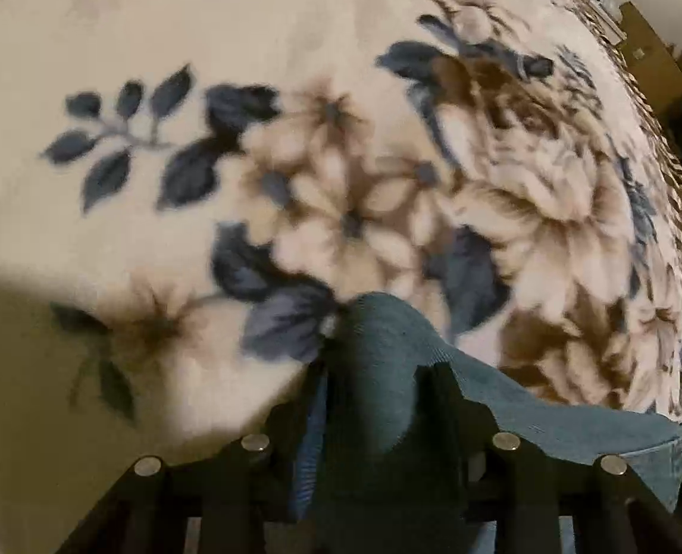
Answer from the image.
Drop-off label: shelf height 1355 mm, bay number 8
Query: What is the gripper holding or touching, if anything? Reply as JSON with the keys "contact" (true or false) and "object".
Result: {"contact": true, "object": "blue-green fabric"}
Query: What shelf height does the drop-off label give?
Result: The label gives a shelf height of 1355 mm.
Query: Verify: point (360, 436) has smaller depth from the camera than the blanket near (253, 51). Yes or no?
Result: Yes
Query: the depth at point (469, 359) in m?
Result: Along the camera's viewing axis, point (469, 359) is 0.133 m out.
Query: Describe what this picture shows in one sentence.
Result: A black two-fingered gripper is at a piece of blue-green fabric lying on a cream cloth printed with flowers and dark leaves.
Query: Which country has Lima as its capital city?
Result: Peru
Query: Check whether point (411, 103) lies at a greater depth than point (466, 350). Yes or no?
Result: Yes
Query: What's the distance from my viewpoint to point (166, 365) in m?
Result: Seen from the camera, point (166, 365) lies at a depth of 0.099 m.
